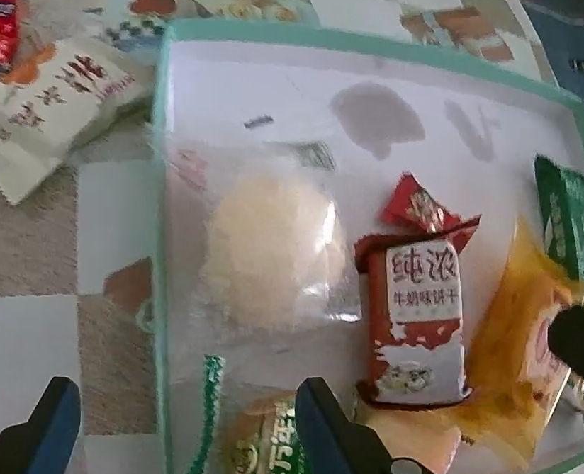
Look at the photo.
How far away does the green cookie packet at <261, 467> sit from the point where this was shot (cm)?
13.7
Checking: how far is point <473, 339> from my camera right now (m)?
0.208
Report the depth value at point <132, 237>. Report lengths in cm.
17.8
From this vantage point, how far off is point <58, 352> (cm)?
15.6
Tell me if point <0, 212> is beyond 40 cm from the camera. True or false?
false
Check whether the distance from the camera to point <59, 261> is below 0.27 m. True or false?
true
